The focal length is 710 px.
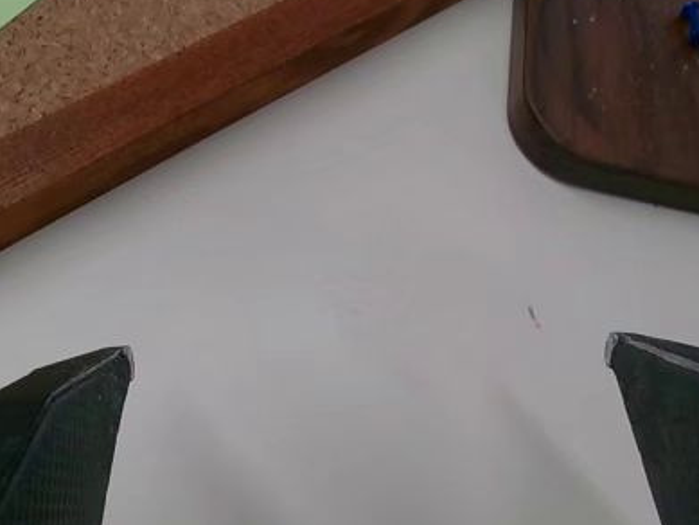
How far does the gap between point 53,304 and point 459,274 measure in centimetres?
10.0

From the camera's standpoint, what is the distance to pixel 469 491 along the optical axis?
0.161 meters

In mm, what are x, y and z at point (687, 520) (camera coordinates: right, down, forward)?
(40, 31, 85)

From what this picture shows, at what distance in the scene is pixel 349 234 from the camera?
182 millimetres

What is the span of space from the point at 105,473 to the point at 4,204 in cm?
8.9

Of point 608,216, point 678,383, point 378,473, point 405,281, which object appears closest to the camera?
point 678,383

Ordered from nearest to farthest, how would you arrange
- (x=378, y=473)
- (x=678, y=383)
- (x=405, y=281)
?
(x=678, y=383), (x=378, y=473), (x=405, y=281)

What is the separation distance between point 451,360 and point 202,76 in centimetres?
9.5

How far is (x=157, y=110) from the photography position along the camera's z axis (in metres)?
0.171

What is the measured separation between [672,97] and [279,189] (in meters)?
0.117

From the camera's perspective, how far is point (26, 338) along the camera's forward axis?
6.06 inches

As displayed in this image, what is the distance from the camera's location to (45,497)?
0.223 feet

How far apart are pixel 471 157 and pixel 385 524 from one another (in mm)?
102

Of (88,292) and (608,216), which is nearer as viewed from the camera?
(88,292)

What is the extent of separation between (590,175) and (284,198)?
0.277 ft

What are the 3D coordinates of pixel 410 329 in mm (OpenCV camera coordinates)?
(15, 17, 175)

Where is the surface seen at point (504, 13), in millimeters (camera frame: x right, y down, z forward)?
(47, -77, 222)

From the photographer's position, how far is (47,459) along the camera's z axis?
0.226 feet

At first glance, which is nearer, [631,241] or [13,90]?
[13,90]

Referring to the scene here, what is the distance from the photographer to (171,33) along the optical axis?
0.600ft

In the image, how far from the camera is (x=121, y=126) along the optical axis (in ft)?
0.549

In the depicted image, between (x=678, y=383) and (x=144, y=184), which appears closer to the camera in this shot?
(x=678, y=383)

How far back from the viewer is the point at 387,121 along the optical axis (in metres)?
0.198
